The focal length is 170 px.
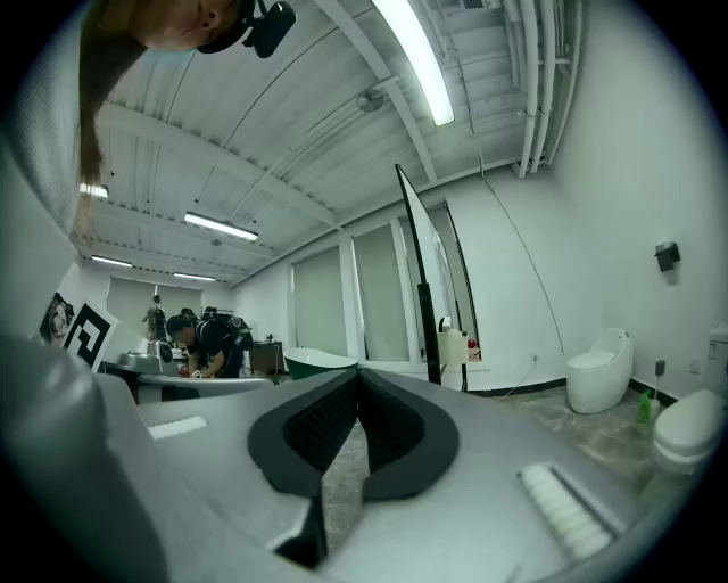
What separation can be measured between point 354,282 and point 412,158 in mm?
1765

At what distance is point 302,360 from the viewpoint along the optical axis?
2249 millimetres

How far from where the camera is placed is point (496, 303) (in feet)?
4.826

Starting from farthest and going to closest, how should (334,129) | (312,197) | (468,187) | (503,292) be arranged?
(312,197), (468,187), (503,292), (334,129)

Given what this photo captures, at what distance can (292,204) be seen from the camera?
195.2 centimetres

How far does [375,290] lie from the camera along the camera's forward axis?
2390mm

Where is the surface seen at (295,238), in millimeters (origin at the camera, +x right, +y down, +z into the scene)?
(-1270, -939, 3093)

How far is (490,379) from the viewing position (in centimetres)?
138.3

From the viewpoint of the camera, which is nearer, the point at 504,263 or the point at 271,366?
the point at 504,263

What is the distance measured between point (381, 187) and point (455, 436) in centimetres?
245.0

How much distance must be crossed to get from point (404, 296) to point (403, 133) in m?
1.791

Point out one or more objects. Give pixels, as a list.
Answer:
- dark-clothed person (209, 341)

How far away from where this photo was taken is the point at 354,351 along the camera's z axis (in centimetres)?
227.3

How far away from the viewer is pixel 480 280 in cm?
158.5

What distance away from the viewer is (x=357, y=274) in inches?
101.89

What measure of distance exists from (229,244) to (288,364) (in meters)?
2.356

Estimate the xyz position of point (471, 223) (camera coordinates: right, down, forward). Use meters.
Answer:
(1.245, -0.723, 1.680)

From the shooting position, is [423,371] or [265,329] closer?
[423,371]
